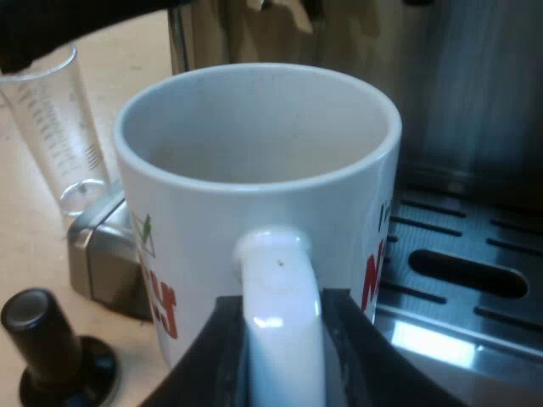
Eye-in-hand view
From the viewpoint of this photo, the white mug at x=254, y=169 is twenty centimetres away.
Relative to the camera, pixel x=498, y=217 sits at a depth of twenty-nine centimetres.
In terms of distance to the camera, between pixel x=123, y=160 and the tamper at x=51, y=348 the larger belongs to the tamper at x=51, y=348.
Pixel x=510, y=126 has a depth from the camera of twenty-eight centimetres.
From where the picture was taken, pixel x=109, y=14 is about eighteen centimetres away.
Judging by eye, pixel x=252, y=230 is twelve centimetres from the camera.
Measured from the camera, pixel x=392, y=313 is twenty-four centimetres away.
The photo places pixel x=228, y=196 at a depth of twelve centimetres.
